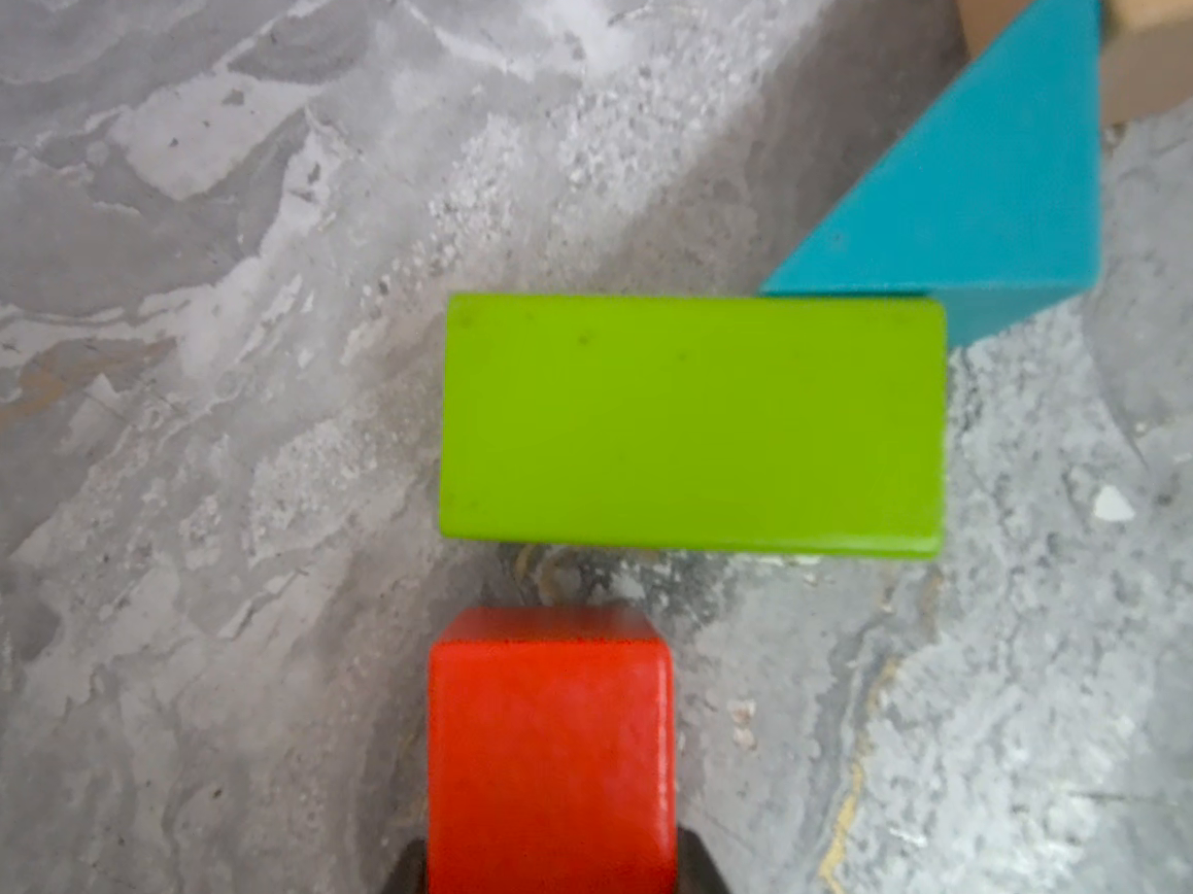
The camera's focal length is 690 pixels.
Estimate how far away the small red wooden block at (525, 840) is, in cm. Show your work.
Real span: about 2.8 cm
Opposite edges: (428, 840), (676, 840)
Apparent span = 676 - 428 = 248 px
Depth = focal length * real span / apparent span = 690 * 2.8 / 248 = 7.8 cm
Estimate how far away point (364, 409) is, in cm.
11.2
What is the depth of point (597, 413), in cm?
8.3
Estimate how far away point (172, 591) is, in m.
0.112
